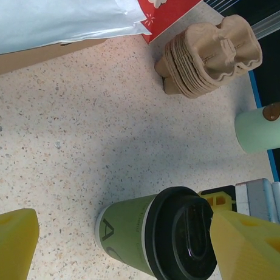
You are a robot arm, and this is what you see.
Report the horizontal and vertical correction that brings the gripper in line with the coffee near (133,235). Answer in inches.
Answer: Shift 0.3 inches right and 4.2 inches down.
